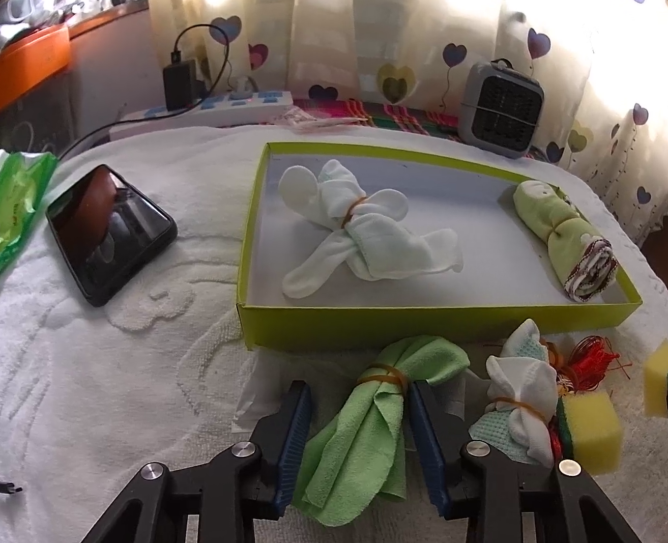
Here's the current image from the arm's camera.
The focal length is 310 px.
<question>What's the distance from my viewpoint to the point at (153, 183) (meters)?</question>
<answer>0.230</answer>
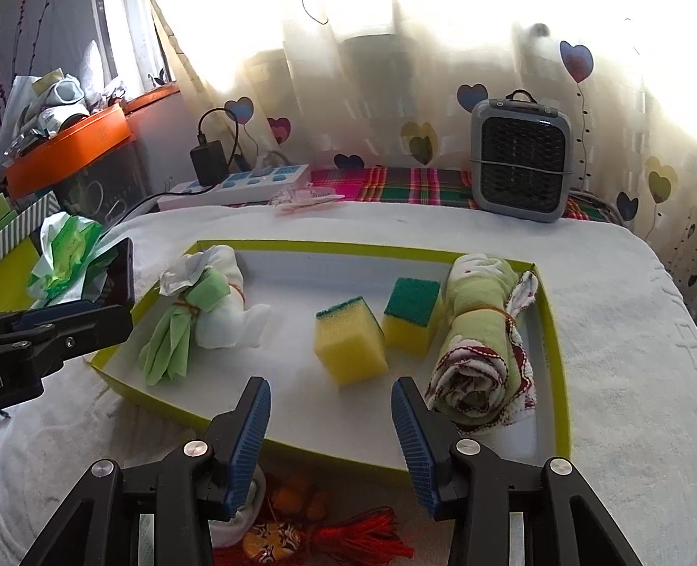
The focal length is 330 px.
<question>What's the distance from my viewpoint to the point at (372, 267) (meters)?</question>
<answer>0.237</answer>
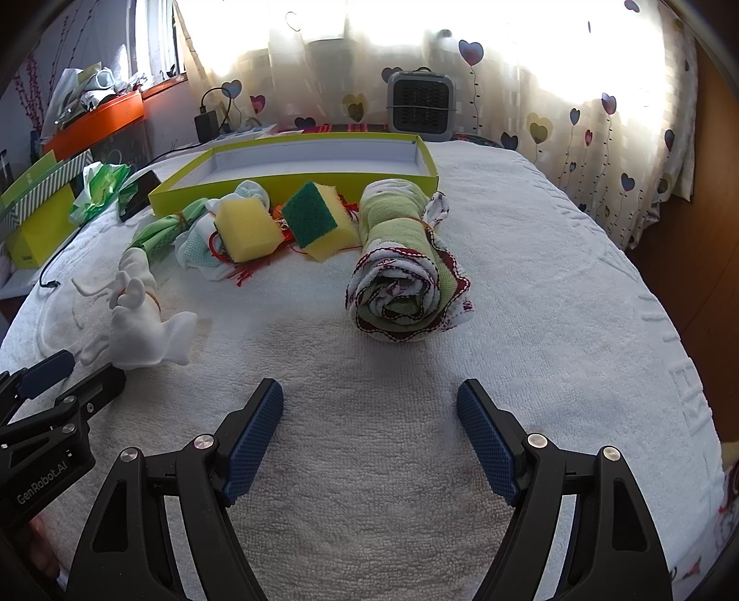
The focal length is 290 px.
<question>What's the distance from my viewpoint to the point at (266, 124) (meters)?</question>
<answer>0.523</answer>
